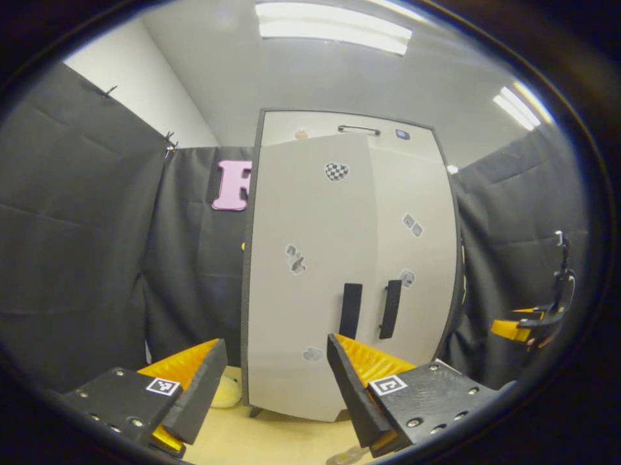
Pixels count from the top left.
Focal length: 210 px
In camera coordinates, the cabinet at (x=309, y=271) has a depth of 39 cm.
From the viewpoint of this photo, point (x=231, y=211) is 96 cm away.
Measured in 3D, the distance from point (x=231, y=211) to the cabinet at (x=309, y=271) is 72 cm.
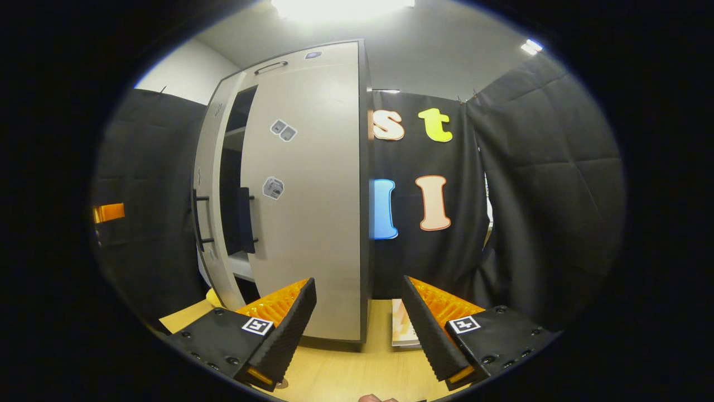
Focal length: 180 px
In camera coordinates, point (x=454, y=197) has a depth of 87 cm.
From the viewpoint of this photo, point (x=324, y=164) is 30 cm away.
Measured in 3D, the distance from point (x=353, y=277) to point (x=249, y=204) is 26 cm.
